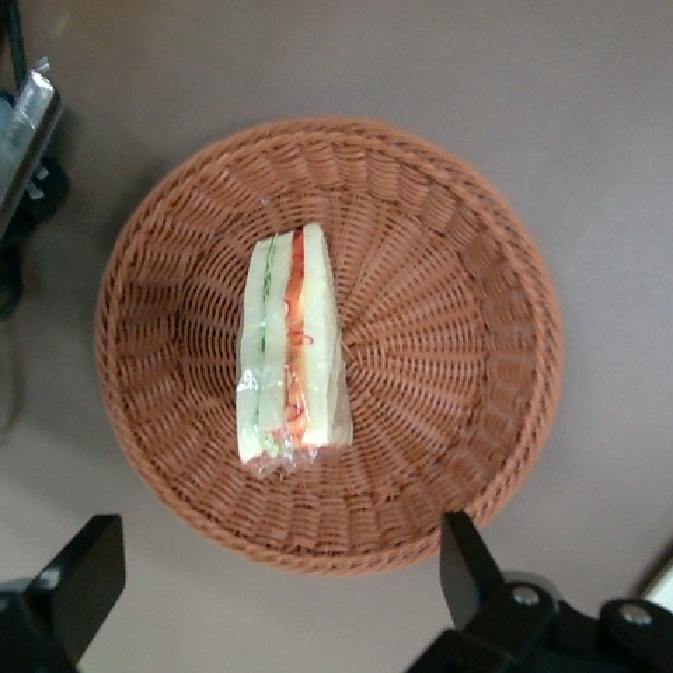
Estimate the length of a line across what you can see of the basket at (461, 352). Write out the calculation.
True size ~ 29.3 cm
Opposite edges: (135, 467), (519, 224)
Apparent size = sqrt((519 - 135)**2 + (467 - 224)**2) = 454 px
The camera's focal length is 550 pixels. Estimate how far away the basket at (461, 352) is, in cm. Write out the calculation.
Depth = focal length * true size / apparent size = 550 * 29.3 / 454 = 35.5 cm
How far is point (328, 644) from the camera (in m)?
0.445
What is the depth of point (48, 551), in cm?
45.4
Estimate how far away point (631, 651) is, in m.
0.090
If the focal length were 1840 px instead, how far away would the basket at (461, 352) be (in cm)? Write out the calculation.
Depth = focal length * true size / apparent size = 1840 * 29.3 / 454 = 118.7 cm
